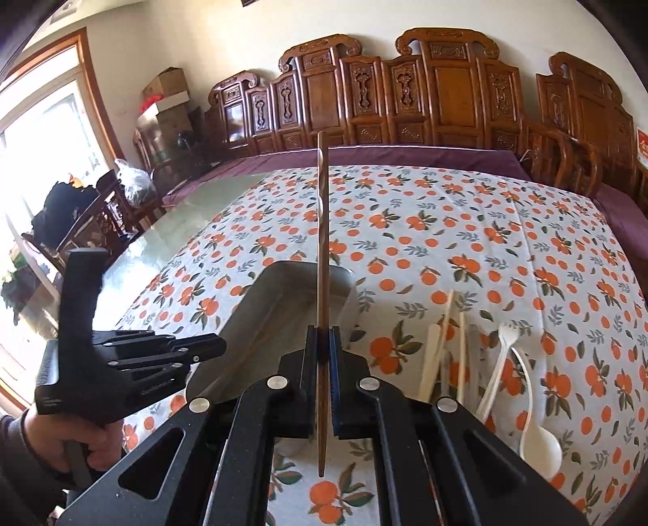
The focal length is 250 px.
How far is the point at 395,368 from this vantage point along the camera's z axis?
0.237 meters

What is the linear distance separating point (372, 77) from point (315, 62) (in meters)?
0.354

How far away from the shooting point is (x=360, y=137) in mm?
1184

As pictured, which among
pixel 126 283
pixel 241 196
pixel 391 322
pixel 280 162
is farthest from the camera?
pixel 280 162

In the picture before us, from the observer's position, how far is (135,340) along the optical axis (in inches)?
6.65

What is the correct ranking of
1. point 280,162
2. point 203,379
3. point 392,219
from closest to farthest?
point 203,379, point 392,219, point 280,162

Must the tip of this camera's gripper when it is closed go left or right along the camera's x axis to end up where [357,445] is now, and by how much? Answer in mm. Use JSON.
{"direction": "right", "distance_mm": 31}

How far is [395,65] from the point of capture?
2.874 ft

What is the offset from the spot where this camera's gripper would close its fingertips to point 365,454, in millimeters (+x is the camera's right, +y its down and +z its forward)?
(38, 127, 50)

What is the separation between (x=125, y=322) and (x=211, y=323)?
0.829 ft

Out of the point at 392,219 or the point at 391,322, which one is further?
the point at 392,219

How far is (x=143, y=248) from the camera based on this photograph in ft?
2.062

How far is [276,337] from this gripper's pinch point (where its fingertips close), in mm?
184

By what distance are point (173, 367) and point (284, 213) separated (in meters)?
0.436

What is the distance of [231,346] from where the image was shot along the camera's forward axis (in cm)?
26.5

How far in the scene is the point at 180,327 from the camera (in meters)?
0.347

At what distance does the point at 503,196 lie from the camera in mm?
415

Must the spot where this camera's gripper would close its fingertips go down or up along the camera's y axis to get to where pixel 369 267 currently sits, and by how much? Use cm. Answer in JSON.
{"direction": "up", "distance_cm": 4.4}

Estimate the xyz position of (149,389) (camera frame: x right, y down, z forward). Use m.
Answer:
(-0.109, 0.073, 0.116)

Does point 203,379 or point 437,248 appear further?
point 437,248

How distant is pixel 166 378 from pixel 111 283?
0.661m

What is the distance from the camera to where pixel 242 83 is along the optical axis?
1277 millimetres

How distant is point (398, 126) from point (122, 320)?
1.338 metres

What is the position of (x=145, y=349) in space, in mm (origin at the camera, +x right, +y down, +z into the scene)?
(-157, 68, 173)

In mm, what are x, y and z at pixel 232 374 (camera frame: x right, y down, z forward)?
(-107, 121, 266)

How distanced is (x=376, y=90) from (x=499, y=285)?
3.921ft

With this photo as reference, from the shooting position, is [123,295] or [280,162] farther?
[280,162]
